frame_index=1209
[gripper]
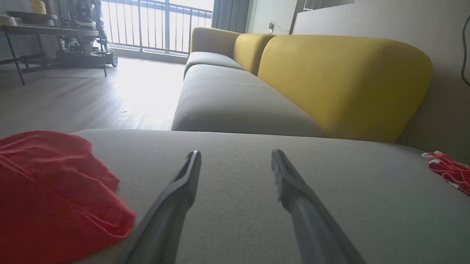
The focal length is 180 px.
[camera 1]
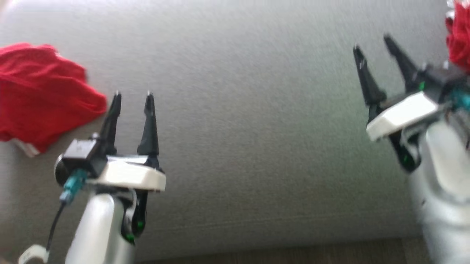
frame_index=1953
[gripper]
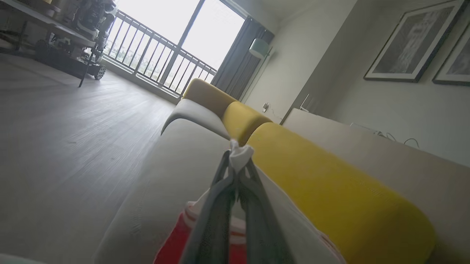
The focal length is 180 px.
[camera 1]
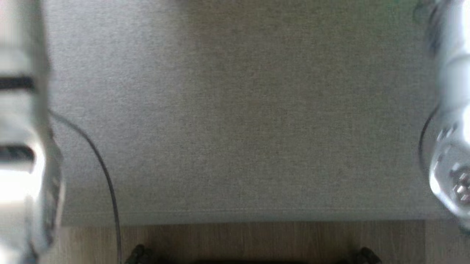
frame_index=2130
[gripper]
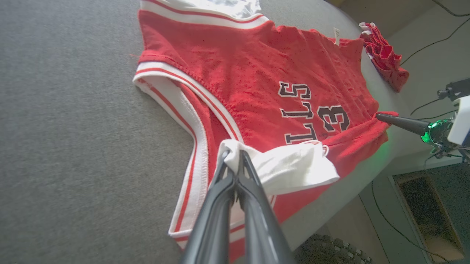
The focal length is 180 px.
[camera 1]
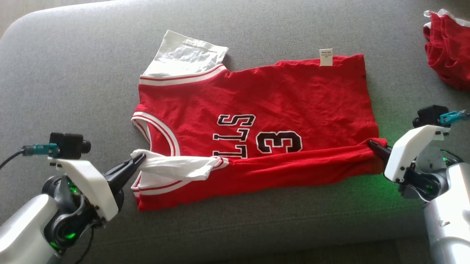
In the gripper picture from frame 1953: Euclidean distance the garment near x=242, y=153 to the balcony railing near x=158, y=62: 379.8cm
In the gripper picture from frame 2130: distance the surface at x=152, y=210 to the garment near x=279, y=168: 9.7cm
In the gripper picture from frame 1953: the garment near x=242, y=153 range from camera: 9.4cm
